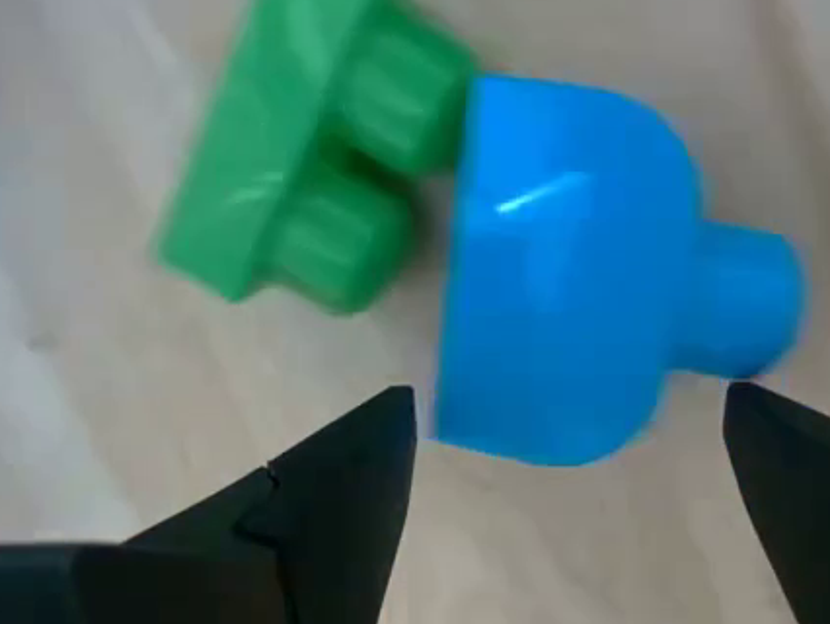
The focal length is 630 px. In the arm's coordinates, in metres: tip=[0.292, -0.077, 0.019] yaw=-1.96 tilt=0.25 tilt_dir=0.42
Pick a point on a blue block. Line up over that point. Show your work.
Blue block: at (569, 301)
Going straight down, the gripper lands at: (564, 405)
Gap right in the image ~ 0.001 m
Gap up in the image ~ 0.020 m
Image right, in the arm's axes = (cos(yaw), sin(yaw)) = (cos(-1.96), sin(-1.96)) = (-0.379, -0.925)
Image up, in the arm's axes = (-sin(yaw), cos(yaw)) = (0.925, -0.379)
Move = gap right * image right + gap up * image up = 0.001 * (-0.379, -0.925) + 0.020 * (0.925, -0.379) = (0.018, -0.009) m
New position = tip + move = (0.292, -0.077) + (0.018, -0.009) = (0.310, -0.086) m
Distance to move = sqrt(0.018**2 + (-0.009)**2) = 0.02012 m
Lined up before the move (within 0.02 m)? 0.02012 >= 0.02, so no
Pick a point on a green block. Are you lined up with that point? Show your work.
Green block: at (306, 190)
Going straight down, the gripper lands at: (564, 405)
Gap right in the image ~ -0.048 m
Gap up in the image ~ 0.038 m
Image right, in the arm's axes = (cos(yaw), sin(yaw)) = (cos(-1.96), sin(-1.96)) = (-0.379, -0.925)
Image up, in the arm's axes = (-sin(yaw), cos(yaw)) = (0.925, -0.379)
Move = gap right * image right + gap up * image up = -0.048 * (-0.379, -0.925) + 0.038 * (0.925, -0.379) = (0.053, 0.030) m
New position = tip + move = (0.292, -0.077) + (0.053, 0.030) = (0.345, -0.047) m
Distance to move = sqrt(0.053**2 + 0.030**2) = 0.061 m
Lined up (within 0.02 m)? 0.061 >= 0.02, so no
